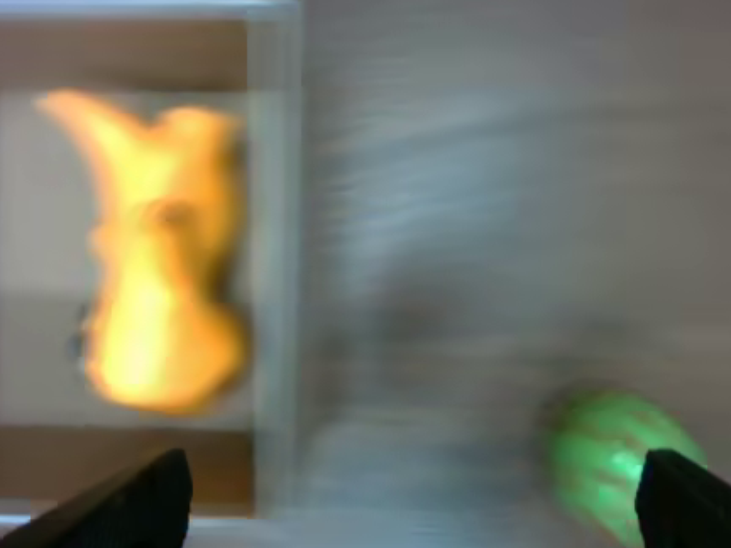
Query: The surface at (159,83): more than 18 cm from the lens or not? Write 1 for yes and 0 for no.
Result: 1
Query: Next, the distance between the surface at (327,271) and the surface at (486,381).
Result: They're about 10.5 cm apart.
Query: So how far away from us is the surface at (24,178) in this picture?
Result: 31.4 cm or so.
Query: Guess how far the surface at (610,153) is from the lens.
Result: It's about 28.5 cm away.
